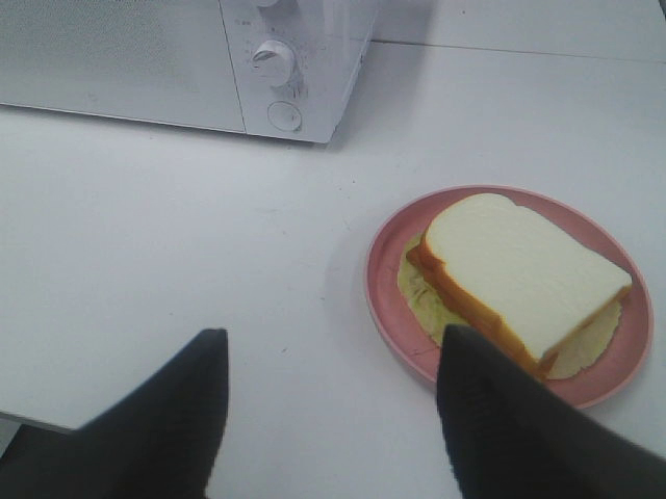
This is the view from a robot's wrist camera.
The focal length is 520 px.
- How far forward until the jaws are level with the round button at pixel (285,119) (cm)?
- 43.2 cm forward.
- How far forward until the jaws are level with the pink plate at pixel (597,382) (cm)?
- 19.0 cm forward.
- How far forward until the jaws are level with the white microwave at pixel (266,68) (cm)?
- 38.8 cm forward.
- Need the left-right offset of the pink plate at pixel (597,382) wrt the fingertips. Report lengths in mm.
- 183 mm to the right to line up with the pink plate at pixel (597,382).
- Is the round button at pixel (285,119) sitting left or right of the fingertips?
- Left!
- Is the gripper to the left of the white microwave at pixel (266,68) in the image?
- no
